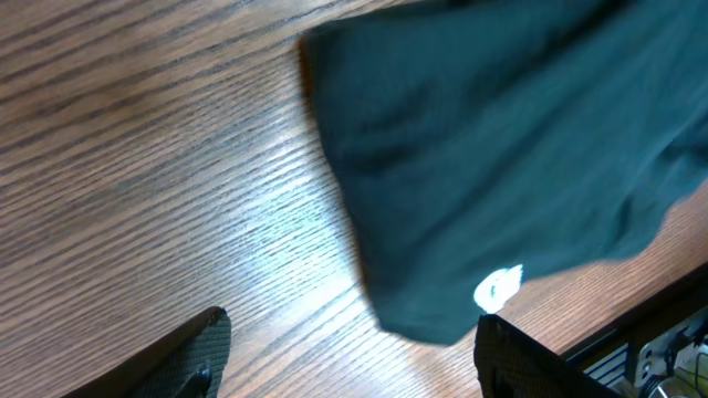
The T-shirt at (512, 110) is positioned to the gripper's right.
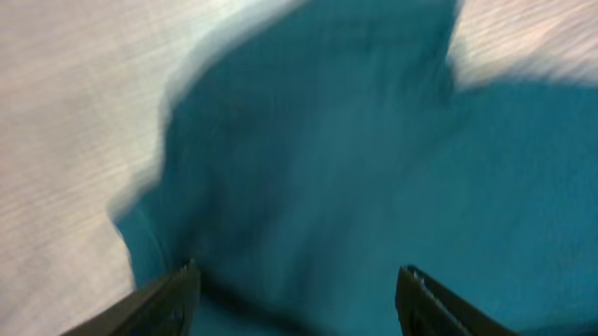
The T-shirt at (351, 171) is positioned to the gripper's right.
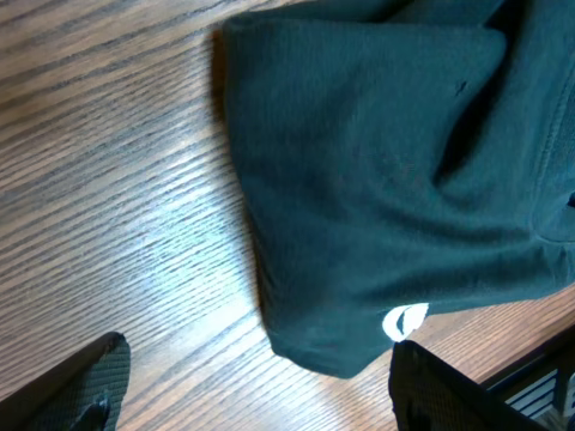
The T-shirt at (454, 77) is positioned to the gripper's right.
